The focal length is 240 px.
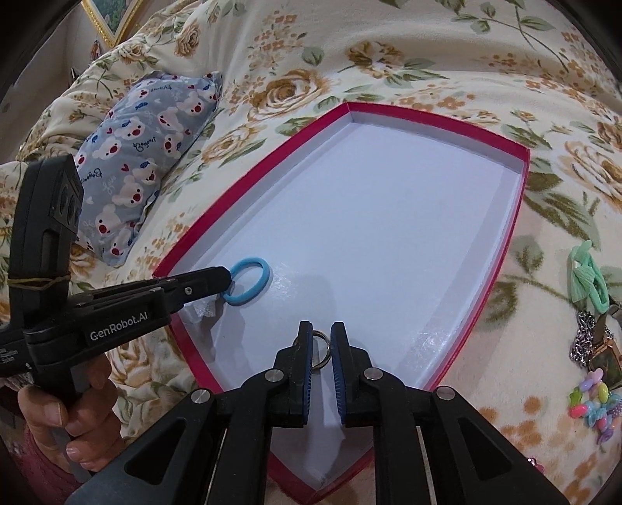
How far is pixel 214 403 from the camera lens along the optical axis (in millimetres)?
64

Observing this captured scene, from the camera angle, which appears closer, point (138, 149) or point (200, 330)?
point (200, 330)

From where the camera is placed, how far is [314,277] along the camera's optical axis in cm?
16.0

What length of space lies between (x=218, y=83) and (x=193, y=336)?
2.111ft

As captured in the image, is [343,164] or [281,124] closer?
[343,164]

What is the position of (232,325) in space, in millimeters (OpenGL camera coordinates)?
(-60, -42, -161)

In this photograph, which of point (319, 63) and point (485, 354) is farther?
point (319, 63)

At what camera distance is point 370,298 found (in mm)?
139

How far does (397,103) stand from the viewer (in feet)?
0.860

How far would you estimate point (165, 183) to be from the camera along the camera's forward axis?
0.472 meters

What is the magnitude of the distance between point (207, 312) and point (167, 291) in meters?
0.065

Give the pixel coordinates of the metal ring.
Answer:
(321, 348)

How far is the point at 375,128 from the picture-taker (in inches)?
8.99

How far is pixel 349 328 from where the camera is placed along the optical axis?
0.134 m

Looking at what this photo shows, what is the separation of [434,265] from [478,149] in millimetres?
136

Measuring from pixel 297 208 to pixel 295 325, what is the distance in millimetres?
102

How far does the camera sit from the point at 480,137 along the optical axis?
0.156 m

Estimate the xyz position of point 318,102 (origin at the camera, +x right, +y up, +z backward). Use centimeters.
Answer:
(0.5, 28.3, -34.4)

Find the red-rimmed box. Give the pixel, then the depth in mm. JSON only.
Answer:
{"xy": [402, 220], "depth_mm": 161}
